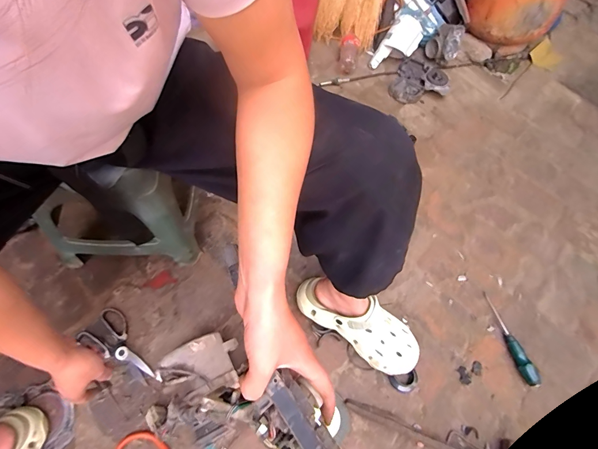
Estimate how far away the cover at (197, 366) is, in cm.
59.2
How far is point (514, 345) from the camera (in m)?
0.715
